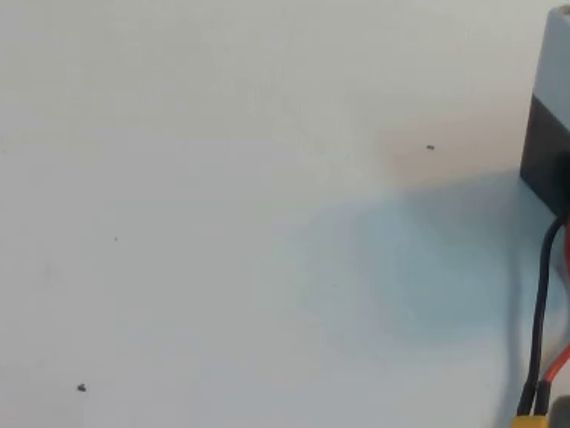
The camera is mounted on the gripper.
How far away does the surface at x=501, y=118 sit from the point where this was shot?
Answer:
It's 38.5 cm away.
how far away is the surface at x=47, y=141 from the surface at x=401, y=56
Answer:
Looks like 16.4 cm.
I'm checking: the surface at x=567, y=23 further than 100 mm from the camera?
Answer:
yes
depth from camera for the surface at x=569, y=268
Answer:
Its depth is about 31.1 cm.
